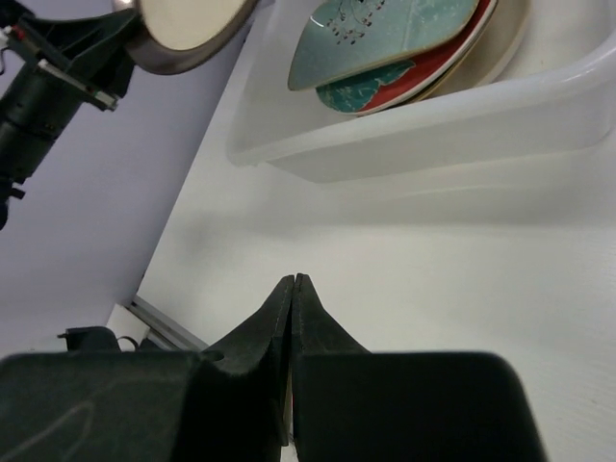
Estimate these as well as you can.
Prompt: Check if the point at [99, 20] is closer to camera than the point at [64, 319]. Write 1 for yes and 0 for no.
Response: 1

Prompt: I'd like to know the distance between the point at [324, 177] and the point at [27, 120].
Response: ~0.313 metres.

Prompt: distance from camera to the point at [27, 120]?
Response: ~0.361 metres.

